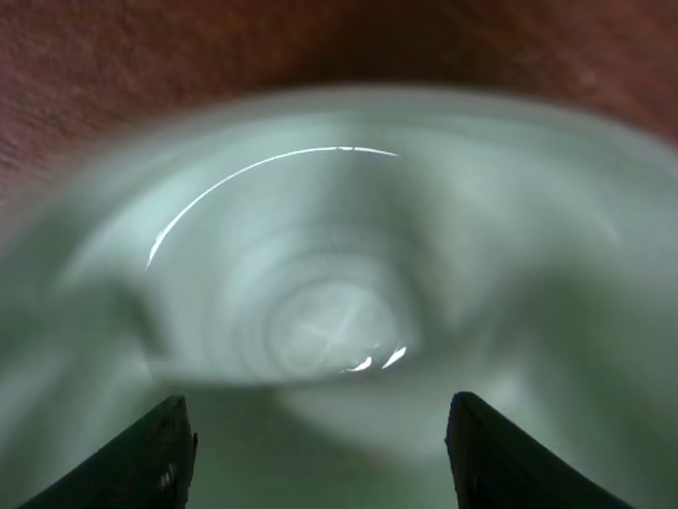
Range to point x=153, y=130 in millimeters?
Approximately 84mm
Straight-line distance, point x=462, y=321 to point x=82, y=291 in millimeters?
Approximately 91mm
Is point x=273, y=184 or is point x=110, y=485 the farther one from the camera?
Point x=273, y=184
I'd like the distance from the camera to point x=110, y=119. Report lengths in millimeters.
Approximately 82mm
How far back from the lens is point x=462, y=321 in millimeters?
Approximately 119mm
